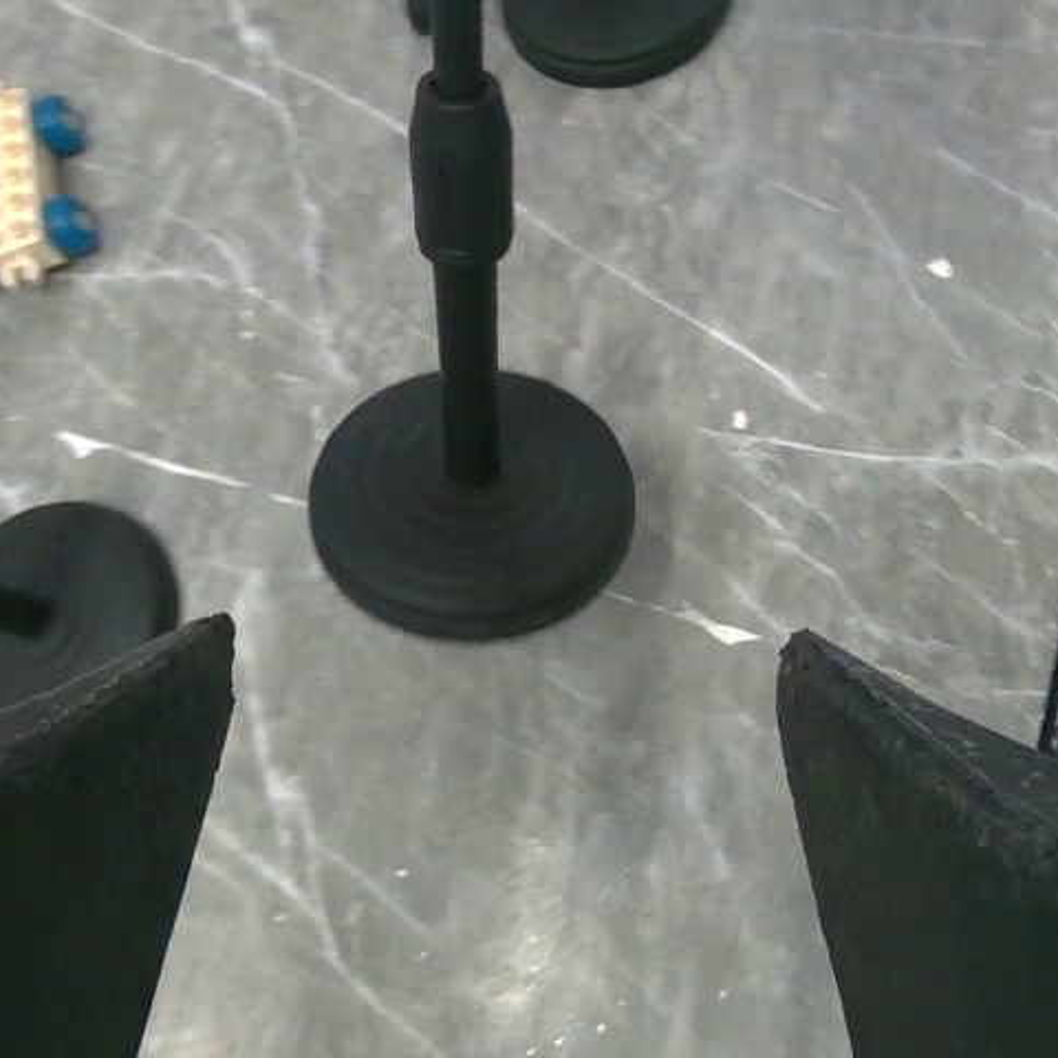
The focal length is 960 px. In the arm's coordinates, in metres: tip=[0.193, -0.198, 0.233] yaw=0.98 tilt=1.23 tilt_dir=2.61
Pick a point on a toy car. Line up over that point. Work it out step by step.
Toy car: at (27, 236)
Spot straight below the gripper: (630, 778)
Gap right in the image ≈ -0.273 m
Gap up in the image ≈ 0.244 m
Image right, in the arm's axes = (cos(yaw), sin(yaw)) = (cos(0.98), sin(0.98)) = (0.557, 0.830)
Image up, in the arm's axes = (-sin(yaw), cos(yaw)) = (-0.830, 0.557)
Move = gap right × image right + gap up × image up = -0.273 × (0.557, 0.830) + 0.244 × (-0.830, 0.557) = (-0.355, -0.091) m
Goal = tip + move = (0.193, -0.198) + (-0.355, -0.091) = (-0.162, -0.289) m
Length of the move = √((-0.355)² + (-0.091)²) = 0.366 m
Lined up already (within 0.02 m)? 0.366 ≥ 0.02, so no
